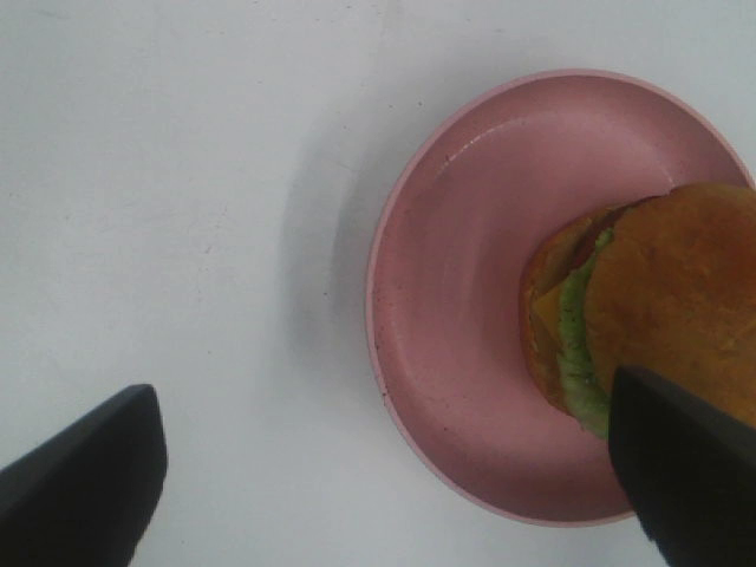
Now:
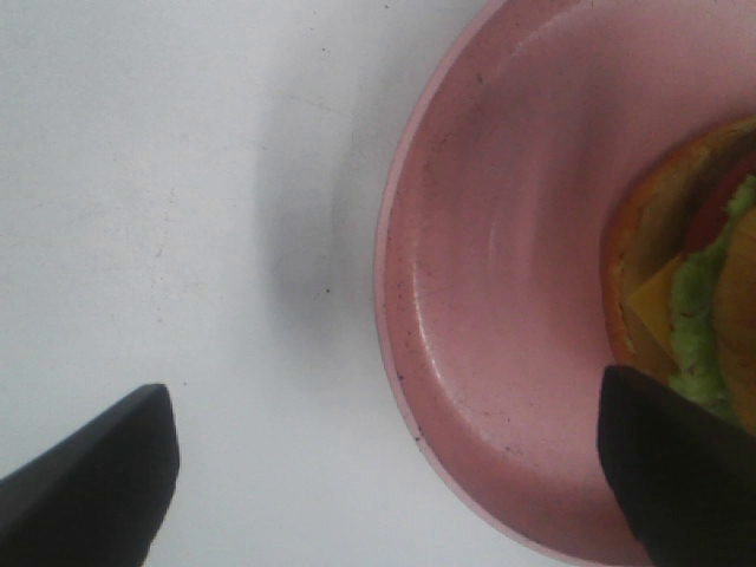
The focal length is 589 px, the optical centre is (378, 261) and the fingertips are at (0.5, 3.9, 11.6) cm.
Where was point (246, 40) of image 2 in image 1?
[293, 114]
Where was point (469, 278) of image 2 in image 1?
[428, 295]
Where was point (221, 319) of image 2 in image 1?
[245, 306]
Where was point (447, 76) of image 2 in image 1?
[426, 153]
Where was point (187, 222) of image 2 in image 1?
[232, 231]
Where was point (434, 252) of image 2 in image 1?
[405, 273]
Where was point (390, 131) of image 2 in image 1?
[383, 187]
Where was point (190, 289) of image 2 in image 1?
[226, 280]
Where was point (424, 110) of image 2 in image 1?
[409, 174]
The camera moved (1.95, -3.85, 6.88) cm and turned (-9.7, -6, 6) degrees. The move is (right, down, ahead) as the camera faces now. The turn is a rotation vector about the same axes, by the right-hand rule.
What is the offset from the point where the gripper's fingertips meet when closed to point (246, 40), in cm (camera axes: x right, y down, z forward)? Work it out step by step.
In image 1: (293, 114)
Lens distortion: small
Corrected for the turn = (293, 114) rotated by (9.7, 6, -6) degrees = (331, 12)
Parallax in x = 331 − 246 = 85 px
Pixels from centre = 331 − 378 = -47 px
Depth = (focal length × move right − pixels from centre × move ahead) / parallax = (589 × 1.95 − (-47) × 6.88) / 85 = (1148.55 − (-323.36)) / 85 = 1471.91 / 85 = 17.3 cm
Right of the camera = (x − centre x) × depth / focal length = (246 − 378) × 17.3 / 589 = -3.9 cm
Down from the camera = (y − centre y) × depth / focal length = (40 − 261) × 17.3 / 589 = -6.5 cm
From the fingertips = (right, down, depth) − fingertips = (-3.9, -6.5, 17.3) − (0.5, 3.9, 11.6) = (-4.4, -10.4, 5.7) cm
Between the fingers? no
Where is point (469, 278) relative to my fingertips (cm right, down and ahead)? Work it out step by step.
In image 1: (428, 295)
Lens distortion: small
Corrected for the turn = (428, 295) rotated by (9.7, 6, -6) degrees = (489, 186)
Parallax in y = 186 − 278 = -92 px
Pixels from centre = 186 − 261 = -75 px
Depth = (focal length × move down − pixels from centre × move ahead) / parallax = (589 × (-3.85) − (-75) × 6.88) / (-92) = (-2267.65 − (-516)) / (-92) = -1751.65 / (-92) = 19.0 cm
Right of the camera = (x − centre x) × depth / focal length = (469 − 378) × 19.0 / 589 = 2.9 cm
Down from the camera = (y − centre y) × depth / focal length = (278 − 261) × 19.0 / 589 = 0.5 cm
From the fingertips = (right, down, depth) − fingertips = (2.9, 0.5, 19.0) − (0.5, 3.9, 11.6) = (2.4, -3.4, 7.4) cm
Between the fingers? no
